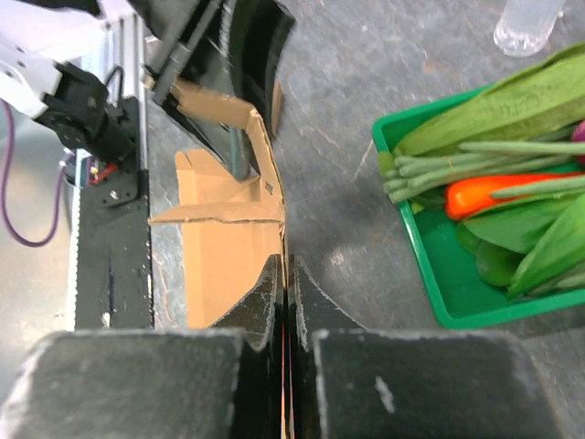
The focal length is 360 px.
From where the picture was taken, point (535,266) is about 12.4 inches away.
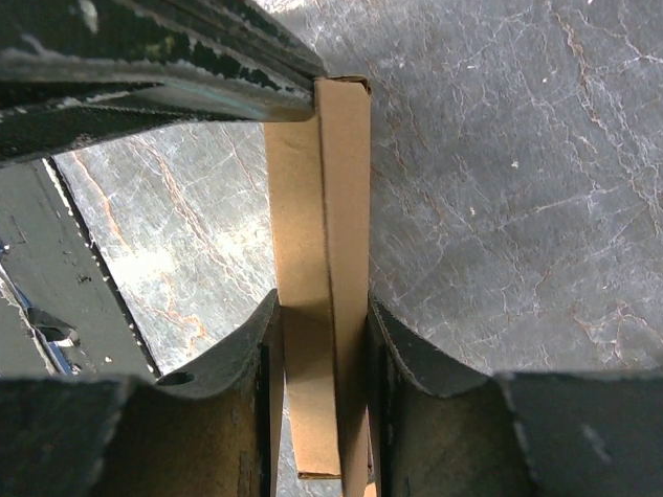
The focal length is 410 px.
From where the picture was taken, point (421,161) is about 7.1 inches away.
